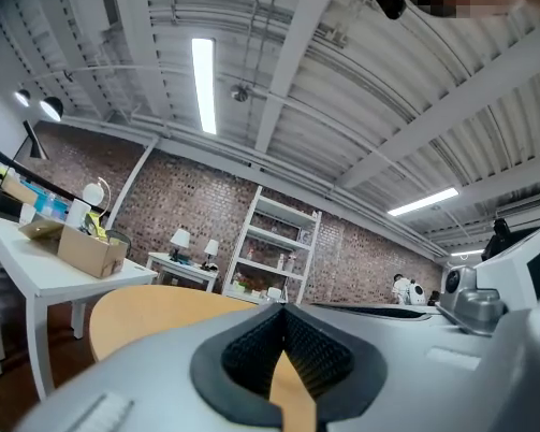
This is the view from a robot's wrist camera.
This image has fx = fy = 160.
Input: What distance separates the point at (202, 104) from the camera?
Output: The point at (202, 104) sits about 146.7 centimeters away.
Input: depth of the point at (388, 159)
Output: 157.5 centimeters, roughly.
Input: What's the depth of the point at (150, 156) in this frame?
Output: Roughly 242.8 centimeters.
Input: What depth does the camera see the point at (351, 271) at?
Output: I'd estimate 273.9 centimeters.
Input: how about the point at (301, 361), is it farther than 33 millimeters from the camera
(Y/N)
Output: Y
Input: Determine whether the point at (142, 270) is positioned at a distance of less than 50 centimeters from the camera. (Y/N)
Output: N
